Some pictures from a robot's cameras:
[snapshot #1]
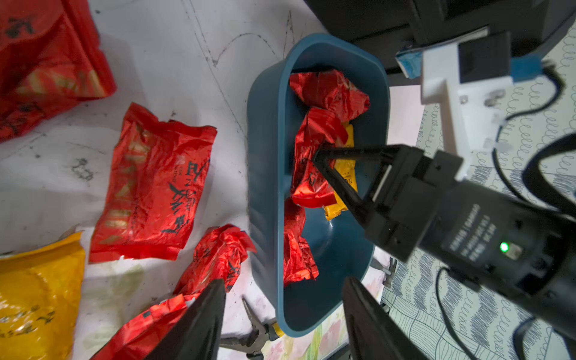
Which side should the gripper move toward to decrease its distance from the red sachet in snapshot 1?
left
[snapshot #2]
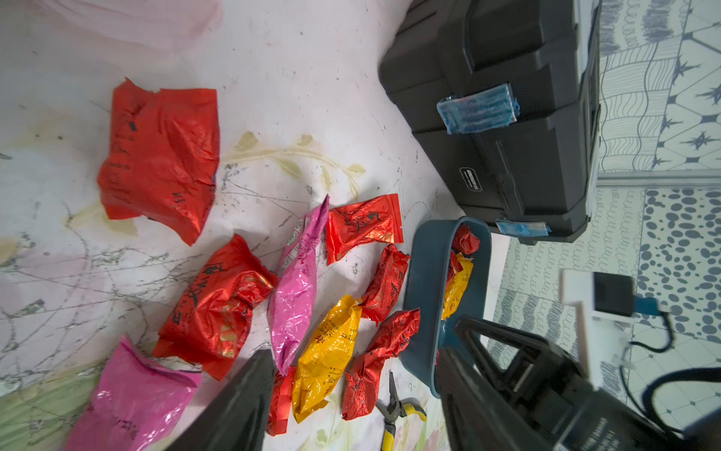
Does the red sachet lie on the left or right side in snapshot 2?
left
